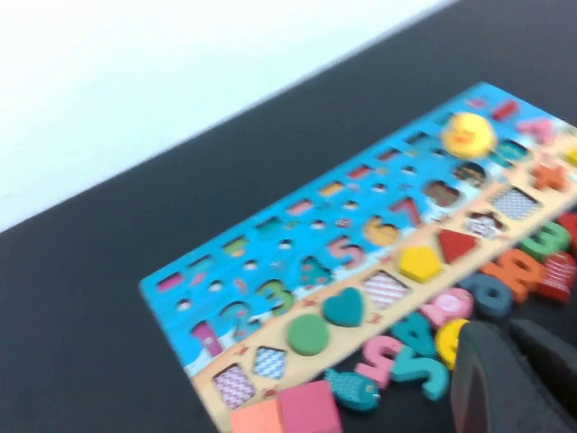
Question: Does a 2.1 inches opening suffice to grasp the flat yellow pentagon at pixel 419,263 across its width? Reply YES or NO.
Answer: YES

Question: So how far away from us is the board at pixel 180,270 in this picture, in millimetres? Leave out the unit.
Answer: 526

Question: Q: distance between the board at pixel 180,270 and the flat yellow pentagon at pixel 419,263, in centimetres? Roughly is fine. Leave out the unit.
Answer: 22

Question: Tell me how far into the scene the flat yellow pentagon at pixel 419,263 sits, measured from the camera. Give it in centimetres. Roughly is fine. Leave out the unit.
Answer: 47

